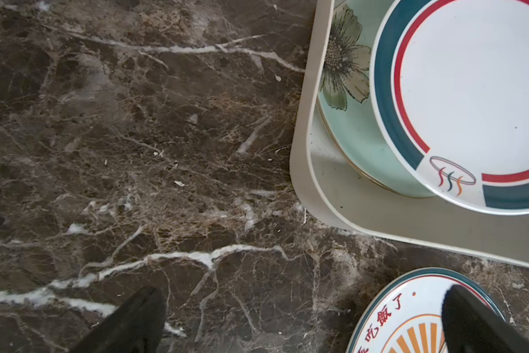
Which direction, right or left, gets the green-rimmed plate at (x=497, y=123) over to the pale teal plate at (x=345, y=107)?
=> Left
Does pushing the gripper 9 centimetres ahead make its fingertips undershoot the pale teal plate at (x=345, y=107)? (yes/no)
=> Yes
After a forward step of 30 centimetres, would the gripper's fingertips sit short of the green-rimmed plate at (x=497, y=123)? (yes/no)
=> No
